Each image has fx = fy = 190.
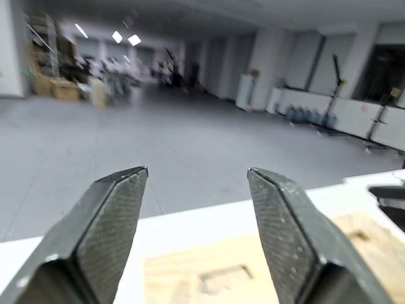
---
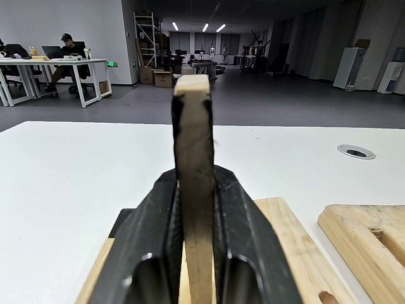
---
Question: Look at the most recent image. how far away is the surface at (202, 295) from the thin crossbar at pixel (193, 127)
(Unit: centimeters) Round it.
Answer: Roughly 9 cm

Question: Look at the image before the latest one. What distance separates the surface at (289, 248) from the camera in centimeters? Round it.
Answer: Roughly 6 cm

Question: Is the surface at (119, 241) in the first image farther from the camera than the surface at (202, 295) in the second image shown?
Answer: Nope

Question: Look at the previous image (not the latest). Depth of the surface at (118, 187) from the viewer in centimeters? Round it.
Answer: Roughly 7 cm

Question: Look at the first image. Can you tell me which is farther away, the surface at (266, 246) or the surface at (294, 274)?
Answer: The surface at (266, 246)

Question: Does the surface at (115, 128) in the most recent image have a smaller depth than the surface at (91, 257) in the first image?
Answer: Nope

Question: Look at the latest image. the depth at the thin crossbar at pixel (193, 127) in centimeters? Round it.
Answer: Roughly 6 cm

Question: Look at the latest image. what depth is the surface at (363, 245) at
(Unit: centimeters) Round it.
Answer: Roughly 13 cm

